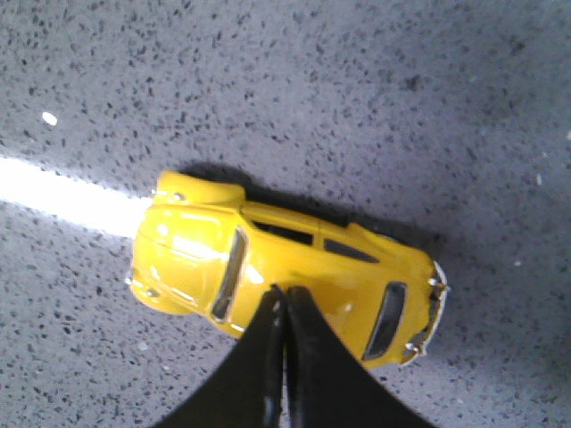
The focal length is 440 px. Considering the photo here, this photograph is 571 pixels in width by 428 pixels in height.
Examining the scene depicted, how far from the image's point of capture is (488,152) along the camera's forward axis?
0.16 m

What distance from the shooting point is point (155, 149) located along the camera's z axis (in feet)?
0.53

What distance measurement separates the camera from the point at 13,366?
17.2 centimetres

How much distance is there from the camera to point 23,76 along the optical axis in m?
0.16

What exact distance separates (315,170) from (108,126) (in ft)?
0.25

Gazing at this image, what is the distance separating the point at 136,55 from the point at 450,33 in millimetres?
111

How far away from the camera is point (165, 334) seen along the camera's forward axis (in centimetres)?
16.9

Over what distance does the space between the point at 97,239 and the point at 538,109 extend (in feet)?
0.55

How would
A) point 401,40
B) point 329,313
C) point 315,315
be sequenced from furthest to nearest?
point 401,40
point 329,313
point 315,315

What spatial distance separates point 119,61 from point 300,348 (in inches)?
4.91

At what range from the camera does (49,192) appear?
6.43 inches

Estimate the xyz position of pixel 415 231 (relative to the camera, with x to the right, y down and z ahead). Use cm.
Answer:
(4.7, 1.0, 16.3)

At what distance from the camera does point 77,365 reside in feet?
0.56

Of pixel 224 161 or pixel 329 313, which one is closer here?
pixel 329 313

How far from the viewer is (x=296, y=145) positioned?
160 millimetres

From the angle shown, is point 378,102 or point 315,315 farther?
point 378,102

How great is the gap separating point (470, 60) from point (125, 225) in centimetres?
13.9

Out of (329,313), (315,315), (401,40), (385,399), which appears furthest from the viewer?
(401,40)

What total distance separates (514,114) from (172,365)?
0.16 metres

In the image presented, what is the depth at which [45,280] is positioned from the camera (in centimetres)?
16.8

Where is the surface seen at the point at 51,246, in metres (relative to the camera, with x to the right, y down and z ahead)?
(-0.090, 0.016, 0.166)

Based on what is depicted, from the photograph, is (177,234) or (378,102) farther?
(378,102)

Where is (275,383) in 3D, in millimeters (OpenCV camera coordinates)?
(-2, 31, 76)
